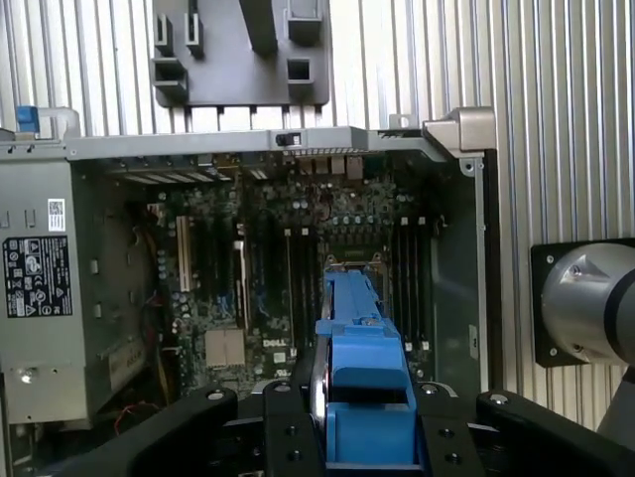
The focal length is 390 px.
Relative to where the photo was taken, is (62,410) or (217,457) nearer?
(217,457)

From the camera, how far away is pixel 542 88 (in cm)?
48.7

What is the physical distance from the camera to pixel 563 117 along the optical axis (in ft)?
1.611

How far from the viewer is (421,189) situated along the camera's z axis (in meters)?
0.467

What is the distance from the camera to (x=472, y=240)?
0.345 m

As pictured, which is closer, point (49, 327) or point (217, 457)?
point (217, 457)

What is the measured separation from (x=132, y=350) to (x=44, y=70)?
34.5cm

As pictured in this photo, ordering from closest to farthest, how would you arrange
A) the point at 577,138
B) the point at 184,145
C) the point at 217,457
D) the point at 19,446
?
1. the point at 217,457
2. the point at 184,145
3. the point at 19,446
4. the point at 577,138

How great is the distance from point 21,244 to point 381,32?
43.8 cm

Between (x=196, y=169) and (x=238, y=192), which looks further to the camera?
(x=238, y=192)

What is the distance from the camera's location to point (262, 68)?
1.522 ft

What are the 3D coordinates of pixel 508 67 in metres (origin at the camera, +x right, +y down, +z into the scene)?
(0.238, -0.220, 0.483)

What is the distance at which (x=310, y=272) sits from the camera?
1.527 feet

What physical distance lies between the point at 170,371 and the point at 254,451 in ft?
1.317

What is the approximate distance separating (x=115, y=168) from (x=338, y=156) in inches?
8.66

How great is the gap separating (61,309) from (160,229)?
0.160m

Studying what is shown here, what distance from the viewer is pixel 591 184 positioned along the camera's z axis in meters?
0.500

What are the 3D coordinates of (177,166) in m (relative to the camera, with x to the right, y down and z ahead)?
(-0.124, -0.069, 0.347)

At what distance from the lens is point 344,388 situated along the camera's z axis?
0.104m

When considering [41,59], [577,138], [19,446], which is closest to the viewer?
[19,446]

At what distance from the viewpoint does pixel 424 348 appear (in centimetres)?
46.8

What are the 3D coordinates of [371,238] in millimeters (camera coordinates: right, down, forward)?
(65, -7, 467)

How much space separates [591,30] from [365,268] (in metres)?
0.414
